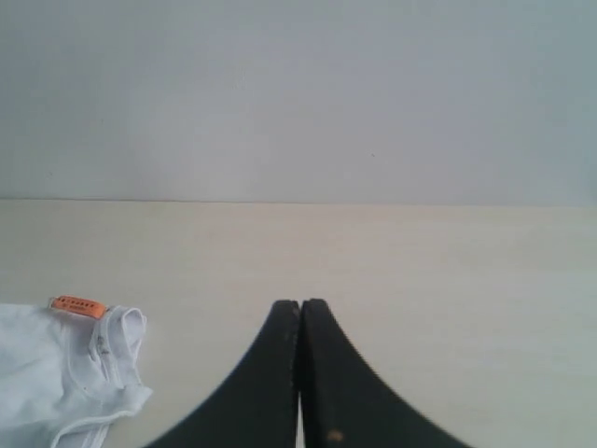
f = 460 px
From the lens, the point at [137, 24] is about 512 mm away.
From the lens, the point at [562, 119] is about 567 mm away.
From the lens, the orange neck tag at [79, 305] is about 422 mm away.
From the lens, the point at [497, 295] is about 503 mm away.
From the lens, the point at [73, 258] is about 558 mm away.
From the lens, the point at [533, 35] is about 501 mm away.
